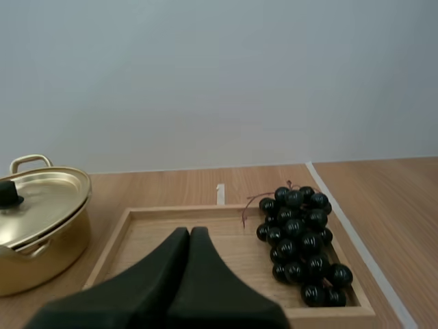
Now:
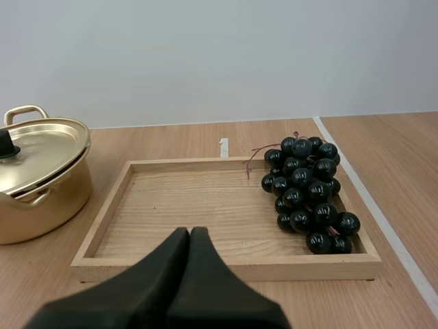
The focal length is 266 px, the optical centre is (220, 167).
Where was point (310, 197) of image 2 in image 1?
[303, 248]
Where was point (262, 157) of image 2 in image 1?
[257, 206]
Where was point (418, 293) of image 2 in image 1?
out of view
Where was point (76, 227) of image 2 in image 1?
[73, 277]
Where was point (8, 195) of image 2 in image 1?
[9, 247]
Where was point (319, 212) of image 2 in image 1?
[312, 263]
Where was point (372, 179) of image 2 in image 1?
[364, 226]
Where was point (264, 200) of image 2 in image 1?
[259, 249]
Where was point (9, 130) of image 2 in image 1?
[14, 179]
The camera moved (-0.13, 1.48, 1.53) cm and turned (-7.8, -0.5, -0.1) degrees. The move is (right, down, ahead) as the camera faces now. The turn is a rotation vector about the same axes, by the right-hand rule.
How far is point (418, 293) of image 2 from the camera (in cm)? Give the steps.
Match in image 1: out of view, so can't triangulate
Estimated depth ≈ 21.3 cm
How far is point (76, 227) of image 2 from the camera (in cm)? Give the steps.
Match in image 1: (73, 277)
Lens distortion: small
Corrected for the turn = (73, 277) rotated by (7.8, 0.5, 0.1) degrees = (82, 236)
Parallax in y = 236 − 227 = 9 px, too small to triangulate
Estimated depth ≈ 29.6 cm
